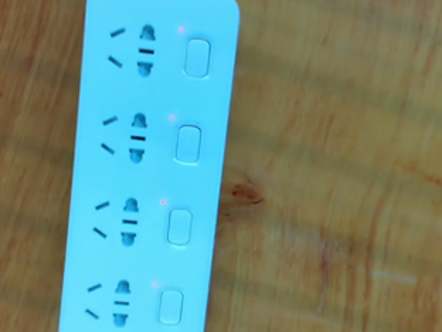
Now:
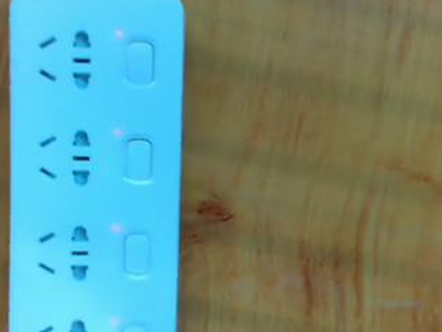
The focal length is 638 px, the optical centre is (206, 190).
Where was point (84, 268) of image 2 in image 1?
[132, 236]
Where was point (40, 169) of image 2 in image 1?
[101, 145]
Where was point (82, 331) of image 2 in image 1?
[127, 290]
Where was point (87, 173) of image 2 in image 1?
[141, 152]
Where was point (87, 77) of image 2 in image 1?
[149, 66]
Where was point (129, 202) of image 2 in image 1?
[177, 180]
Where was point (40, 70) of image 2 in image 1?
[109, 56]
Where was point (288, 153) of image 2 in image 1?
[317, 148]
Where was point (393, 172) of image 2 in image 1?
[409, 173]
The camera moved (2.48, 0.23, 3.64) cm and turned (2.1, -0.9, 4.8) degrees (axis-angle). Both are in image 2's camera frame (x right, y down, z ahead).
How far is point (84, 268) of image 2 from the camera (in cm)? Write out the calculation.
Same point in image 1: (132, 236)
Lens distortion: small
With the camera's turn undone = (132, 236) rotated by (-2.1, 0.9, -4.8) degrees = (147, 265)
Disparity in x = 147 - 84 = 63 px
Pixels from centre = 147 - 206 = -59 px
Depth = (focal length * move right - pixels from centre * move ahead) / disparity = (638 * 2.48 - (-59) * 3.64) / 63 = (1582.24 - (-214.76)) / 63 = 1797 / 63 = 28.5 cm
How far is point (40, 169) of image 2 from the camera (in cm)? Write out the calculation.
Same point in image 1: (101, 145)
Lens distortion: small
With the camera's turn undone = (101, 145) rotated by (-2.1, 0.9, -4.8) degrees = (109, 177)
Disparity in x = 109 - 40 = 69 px
Pixels from centre = 109 - 206 = -97 px
Depth = (focal length * move right - pixels from centre * move ahead) / disparity = (638 * 2.48 - (-97) * 3.64) / 69 = (1582.24 - (-353.08)) / 69 = 1935.32 / 69 = 28.0 cm
